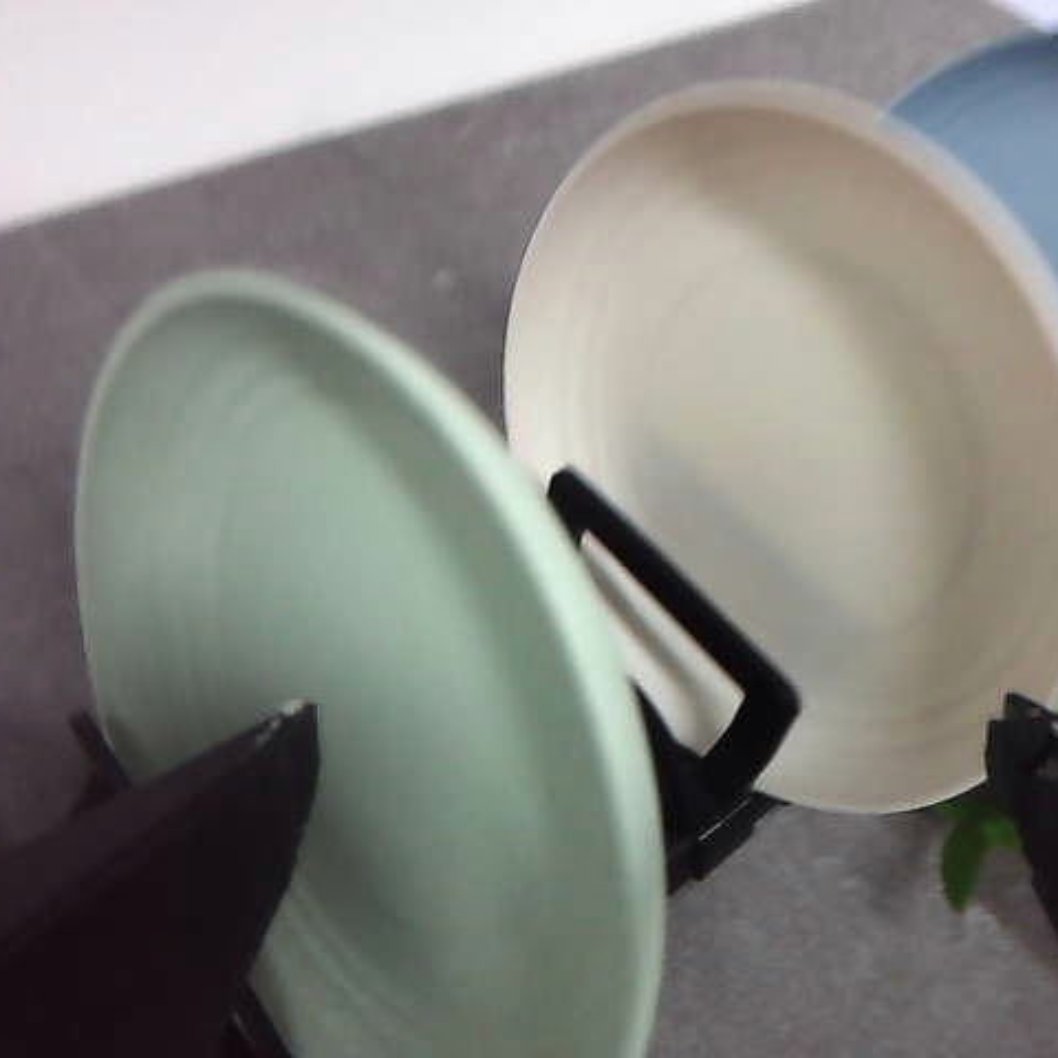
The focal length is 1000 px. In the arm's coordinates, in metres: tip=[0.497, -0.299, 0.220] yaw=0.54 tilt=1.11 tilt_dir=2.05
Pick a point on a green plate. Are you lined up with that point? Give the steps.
Green plate: at (355, 662)
Spot straight below the gripper: (627, 875)
Error right in the picture: about -0.059 m
Error up in the picture: about 0.060 m
Picture right, in the arm's axes = (cos(yaw), sin(yaw)) = (cos(0.54), sin(0.54)) = (0.858, 0.514)
Picture up, in the arm's axes = (-sin(yaw), cos(yaw)) = (-0.514, 0.858)
Move = error right * picture right + error up * picture up = -0.059 * (0.858, 0.514) + 0.060 * (-0.514, 0.858) = (-0.081, 0.021) m
Target = tip + move = (0.497, -0.299) + (-0.081, 0.021) = (0.416, -0.278) m
Length of the move = sqrt((-0.081)^2 + 0.021^2) = 0.084 m
Lined up (within 0.02 m)? 0.084 >= 0.02, so no
